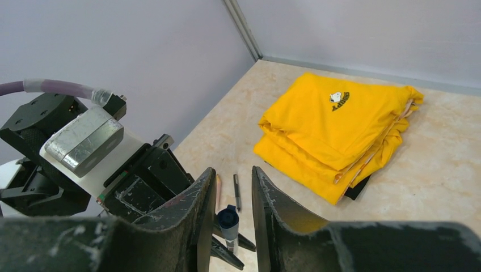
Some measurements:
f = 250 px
[request] Can I get the width of the yellow cloth? Answer in m. Roughly is fine. Leave out the unit.
[reply] 0.28
[request] Along the viewing direction, how far away is the yellow cloth? Answer in m. Roughly is fine. Leave out the unit.
[reply] 0.53
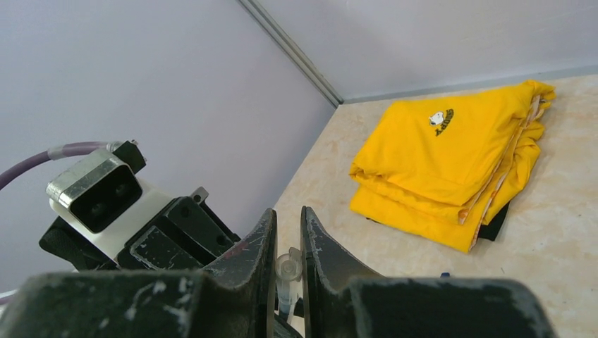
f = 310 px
[request] Along the viewing direction, how far away is the yellow cloth? Answer in m. Roughly is fine. Leave out the unit.
[reply] 0.50
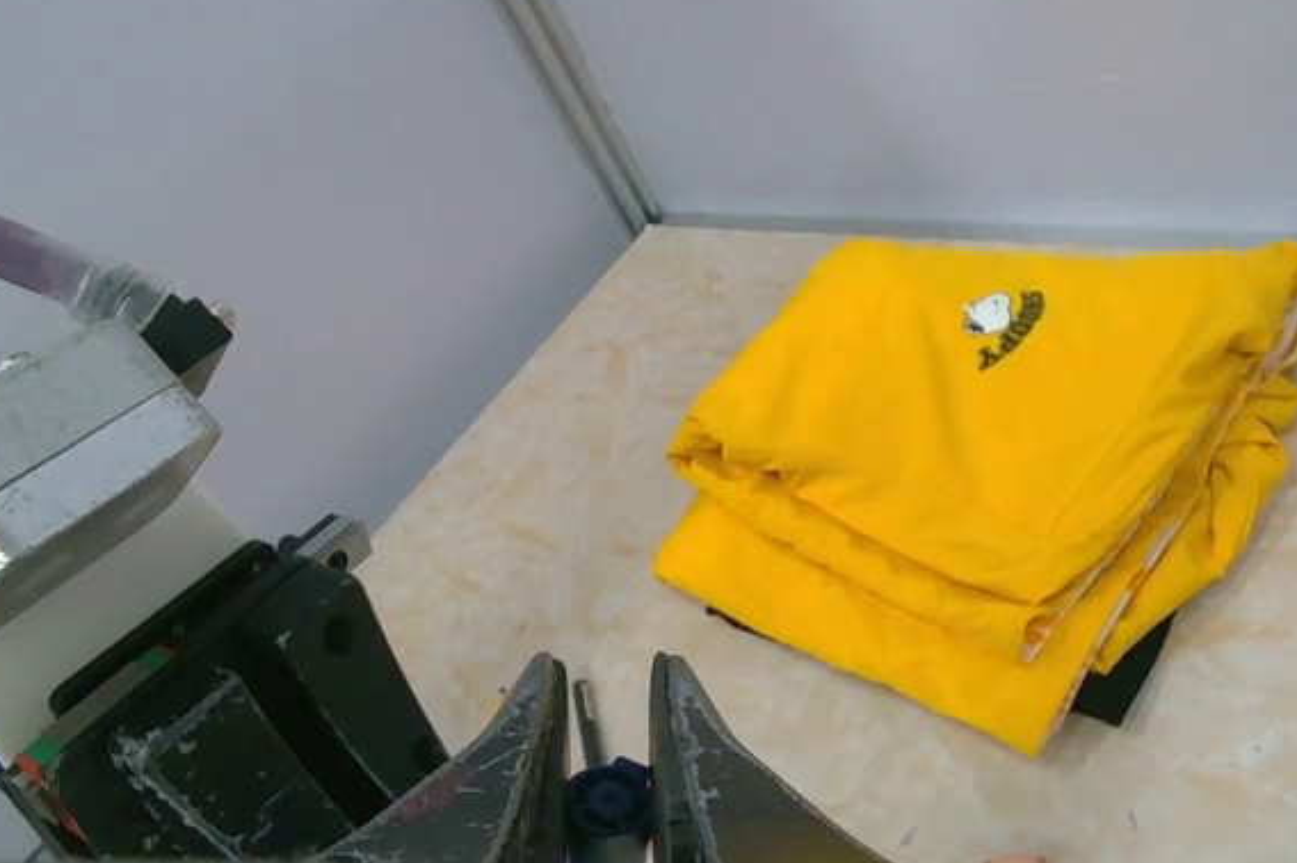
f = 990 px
[request] Along the viewing direction, how far away is the yellow cloth? Answer in m. Roughly is fine. Leave out the unit.
[reply] 0.50
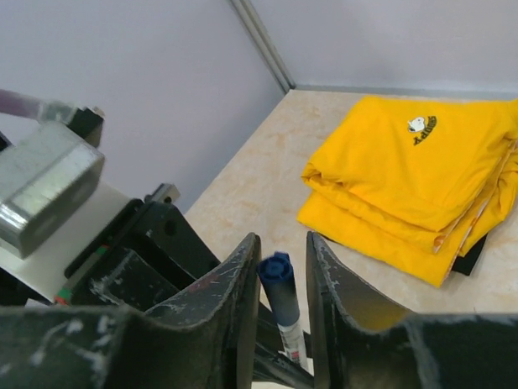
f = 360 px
[request] Along the viewing direction, how far away is the yellow cloth? Answer in m. Roughly is fine. Leave out the unit.
[reply] 0.51
